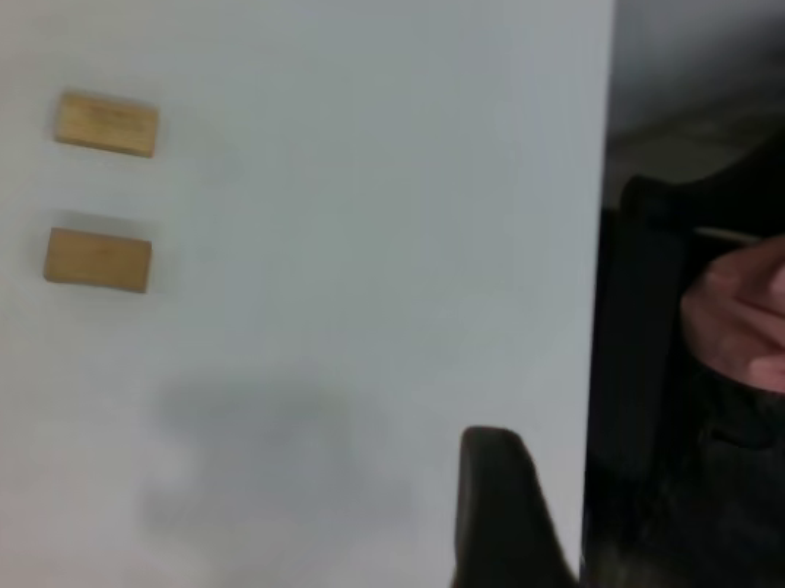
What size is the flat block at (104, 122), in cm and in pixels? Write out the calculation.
Real size ≈ 6.4 cm
Edge pixels: (56, 114), (157, 132)
Size in pixels = sqrt((157 - 56)^2 + (132 - 114)^2) = 103 px
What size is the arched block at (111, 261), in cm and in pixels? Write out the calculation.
Real size ≈ 6.2 cm
Edge pixels: (47, 254), (150, 266)
Size in pixels = sqrt((150 - 47)^2 + (266 - 254)^2) = 104 px
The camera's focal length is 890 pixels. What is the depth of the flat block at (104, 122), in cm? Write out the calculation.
Distance = focal length * real size / size in pixels = 890 * 6.4 / 103 = 55.3 cm
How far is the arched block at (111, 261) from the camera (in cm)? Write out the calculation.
Distance = focal length * real size / size in pixels = 890 * 6.2 / 104 = 53.1 cm
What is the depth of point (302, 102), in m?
0.61
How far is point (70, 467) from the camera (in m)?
0.55
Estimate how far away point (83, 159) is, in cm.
57.8
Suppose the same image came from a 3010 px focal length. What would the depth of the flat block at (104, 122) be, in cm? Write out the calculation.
Distance = focal length * real size / size in pixels = 3010 * 6.4 / 103 = 187.0 cm
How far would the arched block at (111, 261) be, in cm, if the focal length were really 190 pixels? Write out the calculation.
Distance = focal length * real size / size in pixels = 190 * 6.2 / 104 = 11.3 cm
